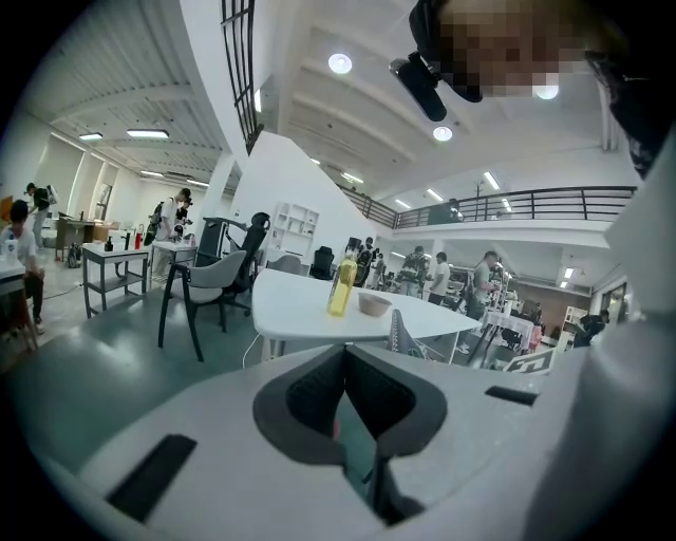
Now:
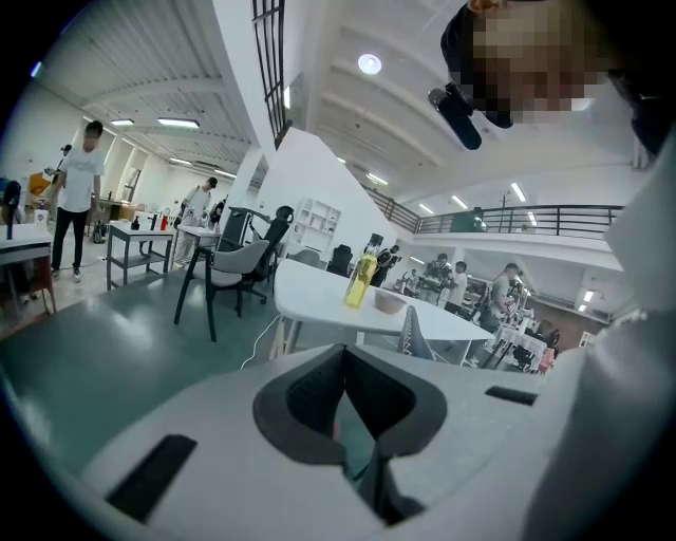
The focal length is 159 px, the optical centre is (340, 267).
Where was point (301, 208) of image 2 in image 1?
[278, 213]
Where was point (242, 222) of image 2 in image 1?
[218, 232]
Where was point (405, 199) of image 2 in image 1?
[381, 196]
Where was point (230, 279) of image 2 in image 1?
[210, 295]
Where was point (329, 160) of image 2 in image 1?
[302, 161]
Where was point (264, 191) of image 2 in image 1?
[238, 198]
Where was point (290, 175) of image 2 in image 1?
[265, 180]
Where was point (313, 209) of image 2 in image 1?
[290, 213]
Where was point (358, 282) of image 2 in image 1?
[341, 286]
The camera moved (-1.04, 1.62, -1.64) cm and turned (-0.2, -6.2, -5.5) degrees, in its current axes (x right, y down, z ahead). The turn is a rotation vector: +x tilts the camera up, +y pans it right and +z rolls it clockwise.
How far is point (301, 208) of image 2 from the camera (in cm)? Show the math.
Match in image 1: (278, 213)
Lens distortion: small
Corrected for the turn = (278, 213) rotated by (0.2, 6.2, 5.5) degrees = (302, 209)
Shift in x = 302 - 301 = 1 px, too small to triangulate
Depth by eye ≈ 340.8 cm
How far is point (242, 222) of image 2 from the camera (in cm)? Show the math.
Match in image 1: (218, 232)
Lens distortion: too large to triangulate
Depth by eye ≈ 221.4 cm
